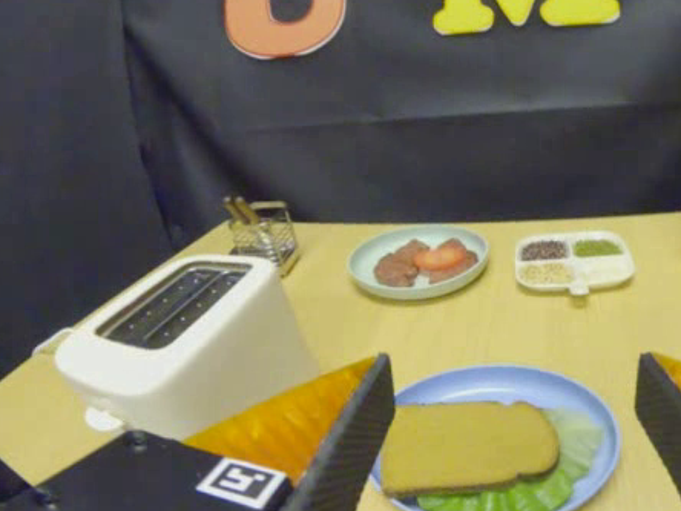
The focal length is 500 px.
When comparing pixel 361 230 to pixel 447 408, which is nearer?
pixel 447 408

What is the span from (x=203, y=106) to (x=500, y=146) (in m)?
0.656

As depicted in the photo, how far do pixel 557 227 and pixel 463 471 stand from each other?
1.832 feet

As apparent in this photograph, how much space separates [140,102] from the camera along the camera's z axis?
1.069m

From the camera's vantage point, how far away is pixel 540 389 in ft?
1.307

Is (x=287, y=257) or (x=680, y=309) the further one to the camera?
(x=287, y=257)

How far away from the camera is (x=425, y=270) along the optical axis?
68.0 cm

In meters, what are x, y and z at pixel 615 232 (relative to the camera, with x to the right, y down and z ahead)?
(0.417, -0.030, 0.675)

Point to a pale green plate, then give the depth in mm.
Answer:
(378,278), 688 mm

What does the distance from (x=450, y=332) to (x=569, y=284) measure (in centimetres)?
16.5

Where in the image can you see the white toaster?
[184,339]

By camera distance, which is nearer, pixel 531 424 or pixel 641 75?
pixel 531 424

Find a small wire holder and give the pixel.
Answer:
(267, 227)

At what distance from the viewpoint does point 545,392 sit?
0.394 meters

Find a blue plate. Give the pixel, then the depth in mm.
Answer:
(592,424), 342 mm

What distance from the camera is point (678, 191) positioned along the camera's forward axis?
0.783 meters

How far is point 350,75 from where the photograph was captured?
35.87 inches

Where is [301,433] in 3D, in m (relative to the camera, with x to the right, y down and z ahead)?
(-0.014, 0.050, 0.115)

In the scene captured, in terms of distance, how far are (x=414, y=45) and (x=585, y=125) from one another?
370 mm

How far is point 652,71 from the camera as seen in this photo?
2.283 ft

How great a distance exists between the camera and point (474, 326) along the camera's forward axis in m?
0.557
